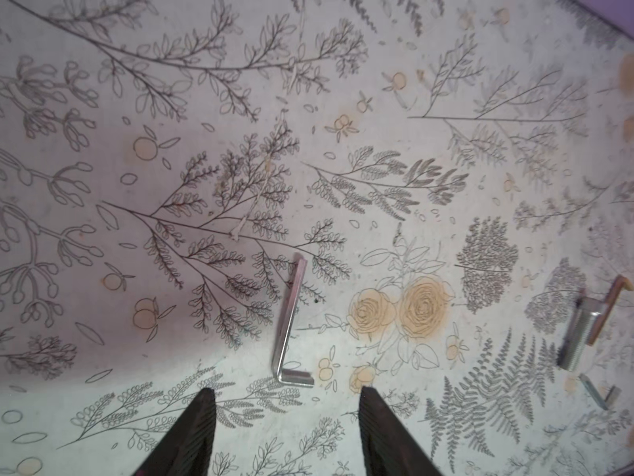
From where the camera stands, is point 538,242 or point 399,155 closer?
point 399,155

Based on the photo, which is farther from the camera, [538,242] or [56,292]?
[538,242]

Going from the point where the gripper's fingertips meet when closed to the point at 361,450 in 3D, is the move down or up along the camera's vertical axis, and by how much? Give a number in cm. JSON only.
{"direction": "down", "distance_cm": 7.3}

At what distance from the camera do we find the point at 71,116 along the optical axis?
0.096 m

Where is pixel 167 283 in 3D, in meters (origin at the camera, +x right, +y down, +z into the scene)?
(-0.069, 0.020, 0.114)

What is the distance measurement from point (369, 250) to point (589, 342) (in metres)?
0.245

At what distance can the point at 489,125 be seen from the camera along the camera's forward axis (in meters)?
0.188

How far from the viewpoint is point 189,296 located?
119mm

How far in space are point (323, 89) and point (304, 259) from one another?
8.1cm

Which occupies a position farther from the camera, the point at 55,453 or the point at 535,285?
the point at 535,285

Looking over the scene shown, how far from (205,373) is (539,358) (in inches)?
10.45

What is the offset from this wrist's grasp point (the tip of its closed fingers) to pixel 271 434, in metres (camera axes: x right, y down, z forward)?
(-0.015, 0.048, 0.051)

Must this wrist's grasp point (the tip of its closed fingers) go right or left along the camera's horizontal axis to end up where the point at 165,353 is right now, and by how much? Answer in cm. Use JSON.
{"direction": "left", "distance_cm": 6.0}

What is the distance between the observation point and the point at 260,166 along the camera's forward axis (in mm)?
128

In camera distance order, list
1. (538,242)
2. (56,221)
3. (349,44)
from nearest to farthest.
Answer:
1. (56,221)
2. (349,44)
3. (538,242)

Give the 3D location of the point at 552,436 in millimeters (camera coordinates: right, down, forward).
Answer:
(212, 169, 259)

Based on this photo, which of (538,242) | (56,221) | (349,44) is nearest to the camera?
(56,221)

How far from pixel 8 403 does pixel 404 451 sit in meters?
0.150

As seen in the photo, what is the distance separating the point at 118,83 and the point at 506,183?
232mm

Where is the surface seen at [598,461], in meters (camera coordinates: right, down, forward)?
(0.289, 0.215, 0.299)

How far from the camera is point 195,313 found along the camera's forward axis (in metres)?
0.121

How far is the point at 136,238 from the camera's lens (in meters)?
0.108

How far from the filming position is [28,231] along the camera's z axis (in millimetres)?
92

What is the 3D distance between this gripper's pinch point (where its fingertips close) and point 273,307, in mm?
52

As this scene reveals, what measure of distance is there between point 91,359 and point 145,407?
3.2 centimetres

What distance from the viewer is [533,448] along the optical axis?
249 mm

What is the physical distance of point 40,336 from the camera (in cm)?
9.6
